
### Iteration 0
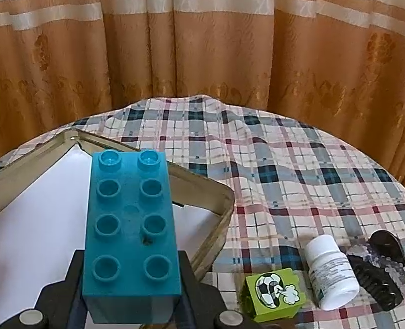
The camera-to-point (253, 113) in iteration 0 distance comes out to 44cm.

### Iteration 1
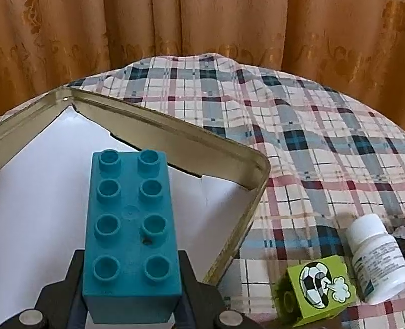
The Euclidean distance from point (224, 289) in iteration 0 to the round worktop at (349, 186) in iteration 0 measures 20cm.
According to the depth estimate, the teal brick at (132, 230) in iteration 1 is 10cm from the camera.
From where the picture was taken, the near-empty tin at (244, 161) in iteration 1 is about 21cm away.
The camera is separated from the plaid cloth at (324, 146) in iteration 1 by 28cm.
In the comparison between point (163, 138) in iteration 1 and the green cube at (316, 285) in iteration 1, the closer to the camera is the green cube at (316, 285) in iteration 1.
